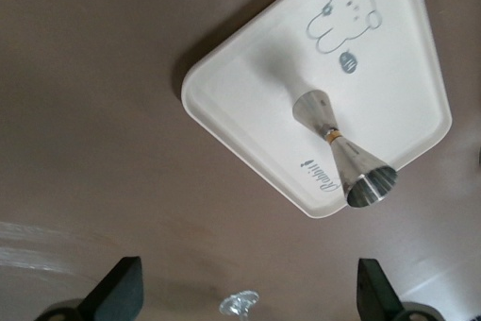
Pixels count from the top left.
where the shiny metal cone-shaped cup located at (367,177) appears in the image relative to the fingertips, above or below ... above
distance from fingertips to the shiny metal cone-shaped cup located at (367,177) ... 0.151 meters
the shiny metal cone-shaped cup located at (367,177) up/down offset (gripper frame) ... up: 0.023 meters
